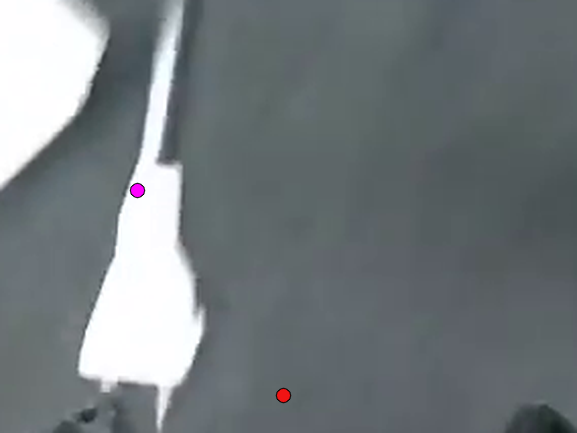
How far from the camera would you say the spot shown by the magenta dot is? 0.194 m
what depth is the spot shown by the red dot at 0.212 m
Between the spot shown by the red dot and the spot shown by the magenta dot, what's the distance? 0.059 m
